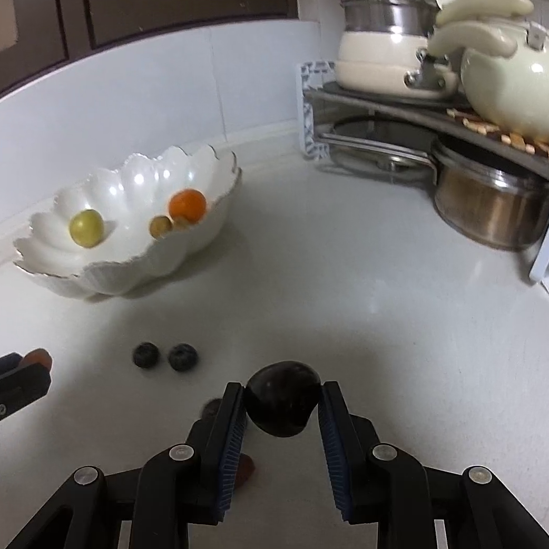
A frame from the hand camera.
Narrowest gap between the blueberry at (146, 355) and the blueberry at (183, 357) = 1.4 centimeters
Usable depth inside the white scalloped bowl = 6.0 centimeters
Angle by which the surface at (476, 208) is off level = 85 deg
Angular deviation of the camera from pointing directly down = 50 deg
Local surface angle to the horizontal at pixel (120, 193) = 49 deg
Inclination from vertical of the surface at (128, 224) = 88 deg
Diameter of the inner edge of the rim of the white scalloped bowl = 27.1 centimeters
